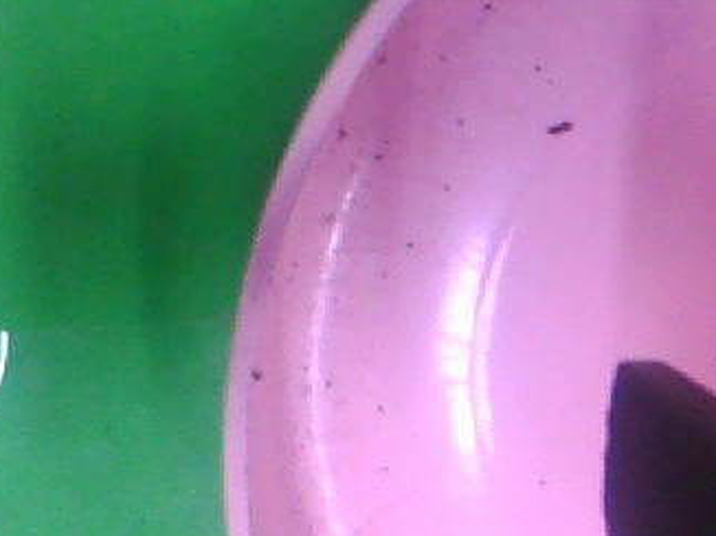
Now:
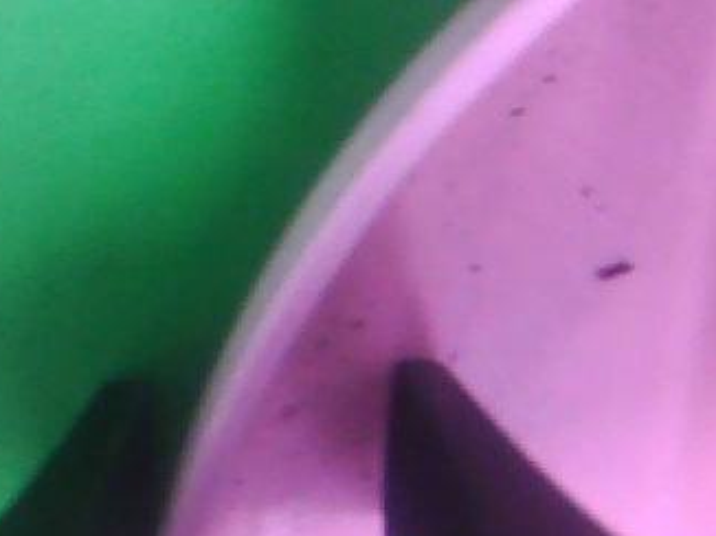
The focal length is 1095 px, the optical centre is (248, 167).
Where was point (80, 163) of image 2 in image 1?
[195, 31]
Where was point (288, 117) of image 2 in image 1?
[331, 7]
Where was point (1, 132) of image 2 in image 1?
[146, 7]
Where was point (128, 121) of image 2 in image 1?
[227, 4]
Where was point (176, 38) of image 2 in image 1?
out of view
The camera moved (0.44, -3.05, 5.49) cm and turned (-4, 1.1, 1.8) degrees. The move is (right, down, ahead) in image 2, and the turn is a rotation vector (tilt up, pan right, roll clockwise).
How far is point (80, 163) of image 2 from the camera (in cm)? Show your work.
In image 1: (195, 31)
Lens distortion: small
Without the rotation = (195, 31) rotated by (4, -1.1, -1.8) degrees = (168, -46)
Parallax in y = -46 - 163 = -209 px
Pixels from centre = -46 - 167 = -213 px
Depth = (focal length * move down - pixels from centre * move ahead) / parallax = (1095 * (-3.05) - (-213) * 5.49) / (-209) = (-3339.75 - (-1169.37)) / (-209) = -2170.38 / (-209) = 10.4 cm
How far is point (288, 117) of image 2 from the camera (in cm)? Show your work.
In image 1: (331, 7)
Lens distortion: small
Without the rotation = (331, 7) rotated by (4, -1.1, -1.8) degrees = (304, -74)
Parallax in y = -74 - 117 = -191 px
Pixels from centre = -74 - 167 = -241 px
Depth = (focal length * move down - pixels from centre * move ahead) / parallax = (1095 * (-3.05) - (-241) * 5.49) / (-191) = (-3339.75 - (-1323.09)) / (-191) = -2016.66 / (-191) = 10.6 cm
